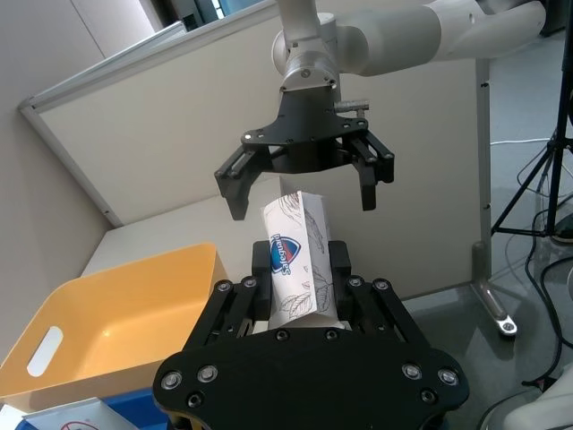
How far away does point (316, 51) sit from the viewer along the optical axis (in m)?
0.328

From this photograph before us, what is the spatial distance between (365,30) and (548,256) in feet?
4.730

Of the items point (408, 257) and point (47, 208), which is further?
point (408, 257)

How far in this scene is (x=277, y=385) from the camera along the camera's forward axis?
0.322 feet

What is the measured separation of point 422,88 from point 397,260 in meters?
0.566

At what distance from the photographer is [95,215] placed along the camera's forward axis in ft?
3.275

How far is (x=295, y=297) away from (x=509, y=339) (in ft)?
4.357

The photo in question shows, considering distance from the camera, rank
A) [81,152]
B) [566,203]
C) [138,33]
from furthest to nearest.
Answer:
[138,33] → [566,203] → [81,152]

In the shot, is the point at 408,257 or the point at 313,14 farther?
the point at 408,257

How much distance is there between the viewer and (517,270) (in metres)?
1.389

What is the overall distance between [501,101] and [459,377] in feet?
9.689

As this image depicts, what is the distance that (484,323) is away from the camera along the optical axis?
1256mm

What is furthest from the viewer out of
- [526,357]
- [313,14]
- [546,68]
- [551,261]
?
[546,68]

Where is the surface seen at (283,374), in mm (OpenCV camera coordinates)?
(-1, 46, 101)

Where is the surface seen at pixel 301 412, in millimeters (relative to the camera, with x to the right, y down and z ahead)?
(4, 51, 90)

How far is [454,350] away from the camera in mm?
1213

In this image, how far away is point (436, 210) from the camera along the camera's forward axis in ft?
3.592

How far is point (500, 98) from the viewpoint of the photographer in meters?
2.537

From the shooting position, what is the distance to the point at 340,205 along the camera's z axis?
1049mm

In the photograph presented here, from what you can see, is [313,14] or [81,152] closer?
[313,14]

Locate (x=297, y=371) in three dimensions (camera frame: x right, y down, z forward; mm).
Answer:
(3, 45, 103)

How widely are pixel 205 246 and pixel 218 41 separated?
47.6 cm

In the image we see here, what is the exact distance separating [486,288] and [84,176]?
53.27 inches
